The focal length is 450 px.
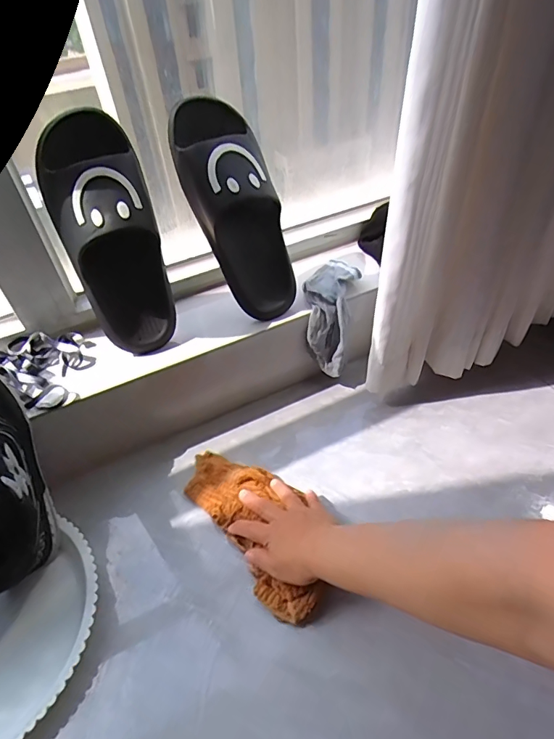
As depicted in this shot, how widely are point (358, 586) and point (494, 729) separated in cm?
18.7

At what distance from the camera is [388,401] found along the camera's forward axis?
659 millimetres

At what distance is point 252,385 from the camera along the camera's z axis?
2.276 feet

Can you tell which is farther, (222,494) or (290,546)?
(222,494)

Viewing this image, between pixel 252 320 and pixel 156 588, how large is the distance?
1.137ft

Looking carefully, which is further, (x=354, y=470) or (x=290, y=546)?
(x=354, y=470)

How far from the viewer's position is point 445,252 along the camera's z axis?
595 mm

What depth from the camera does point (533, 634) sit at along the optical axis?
0.853 feet

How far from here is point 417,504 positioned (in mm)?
553

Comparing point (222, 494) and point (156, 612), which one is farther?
point (222, 494)

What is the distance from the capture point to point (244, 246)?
0.572 meters

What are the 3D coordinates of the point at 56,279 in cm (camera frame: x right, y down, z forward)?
(-28.9, -11.8, 59.5)

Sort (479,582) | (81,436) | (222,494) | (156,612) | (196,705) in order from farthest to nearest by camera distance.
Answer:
(81,436) → (222,494) → (156,612) → (196,705) → (479,582)

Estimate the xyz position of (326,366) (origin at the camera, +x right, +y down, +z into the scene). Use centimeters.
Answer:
(7.3, -0.5, 66.8)

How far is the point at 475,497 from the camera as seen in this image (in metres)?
0.550

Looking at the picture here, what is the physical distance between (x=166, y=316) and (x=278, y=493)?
26.8 centimetres

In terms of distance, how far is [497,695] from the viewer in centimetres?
41.5

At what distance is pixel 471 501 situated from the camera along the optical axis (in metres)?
0.549

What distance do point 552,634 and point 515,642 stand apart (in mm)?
33

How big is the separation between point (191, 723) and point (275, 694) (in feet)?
0.268

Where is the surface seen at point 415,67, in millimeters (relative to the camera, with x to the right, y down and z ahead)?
(121, -263, 396)

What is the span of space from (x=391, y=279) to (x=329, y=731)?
0.451 meters

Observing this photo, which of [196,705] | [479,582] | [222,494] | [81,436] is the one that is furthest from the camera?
[81,436]
